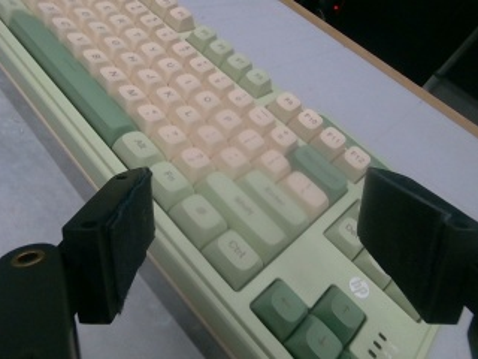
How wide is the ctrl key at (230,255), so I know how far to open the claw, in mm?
Roughly 21 millimeters.
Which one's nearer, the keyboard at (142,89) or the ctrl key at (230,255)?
The ctrl key.
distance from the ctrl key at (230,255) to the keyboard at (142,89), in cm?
Roughly 11.6 centimeters.
